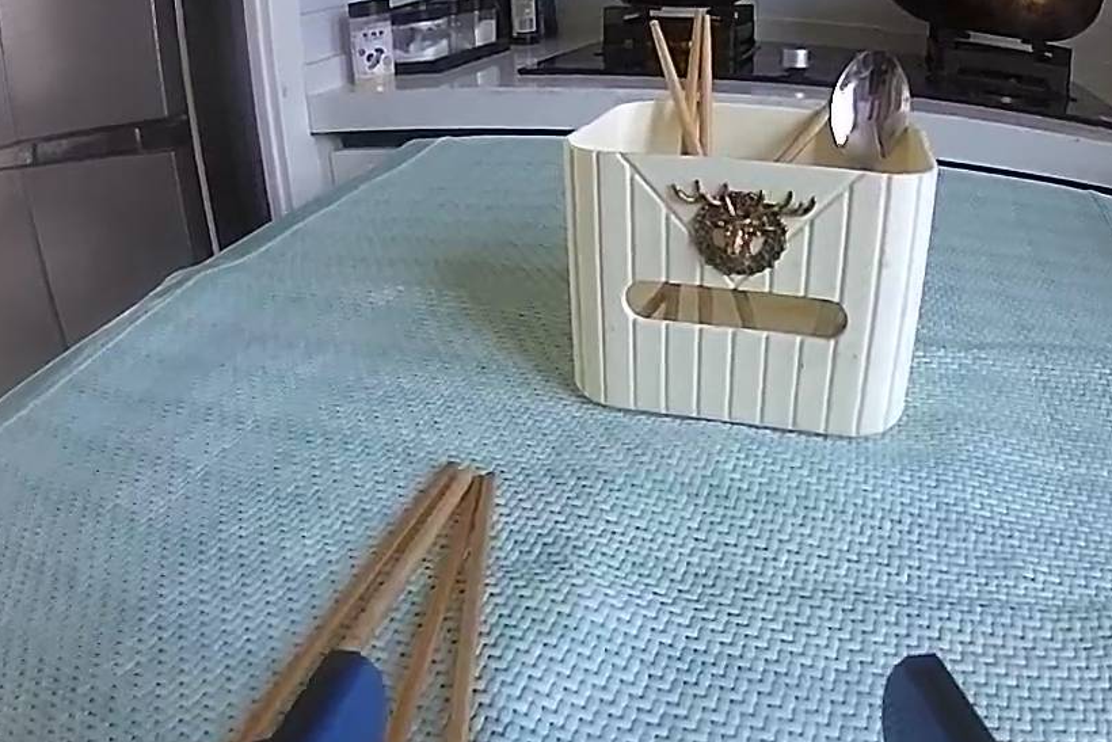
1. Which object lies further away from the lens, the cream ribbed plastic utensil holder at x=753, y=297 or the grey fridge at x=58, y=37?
the grey fridge
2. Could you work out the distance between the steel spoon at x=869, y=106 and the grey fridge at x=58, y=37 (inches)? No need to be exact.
46 inches
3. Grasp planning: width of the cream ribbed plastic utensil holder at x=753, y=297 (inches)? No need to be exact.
6 inches
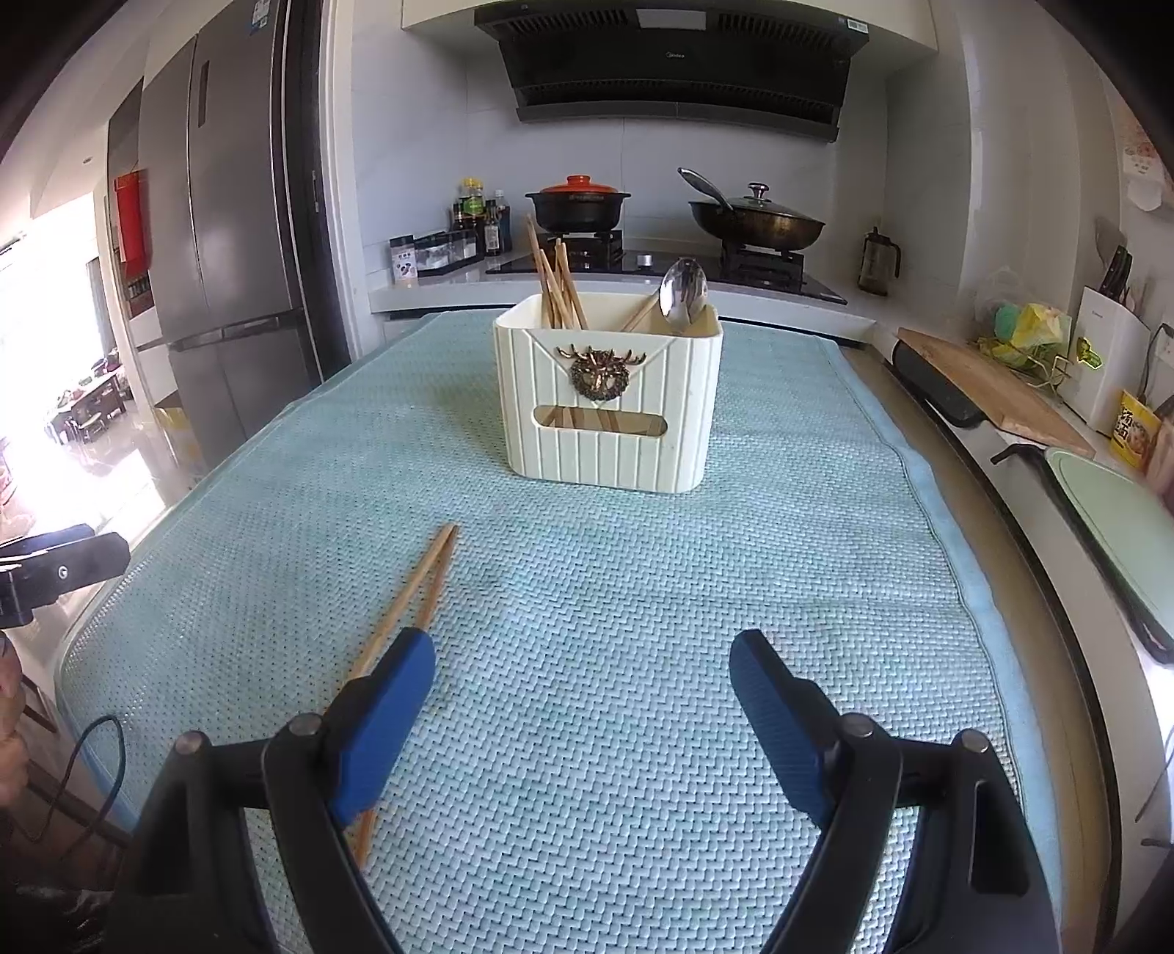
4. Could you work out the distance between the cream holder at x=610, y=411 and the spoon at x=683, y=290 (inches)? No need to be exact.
5 inches
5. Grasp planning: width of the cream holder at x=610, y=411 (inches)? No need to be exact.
6 inches
